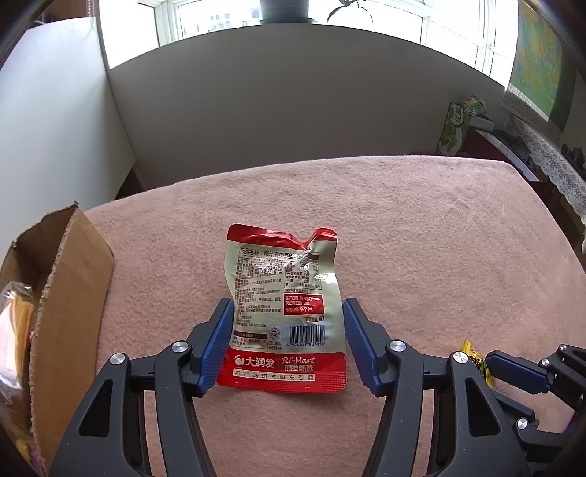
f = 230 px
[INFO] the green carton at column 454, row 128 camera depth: 59.1cm
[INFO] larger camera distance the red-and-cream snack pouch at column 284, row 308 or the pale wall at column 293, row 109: the pale wall
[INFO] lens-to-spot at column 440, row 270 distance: 14.4cm
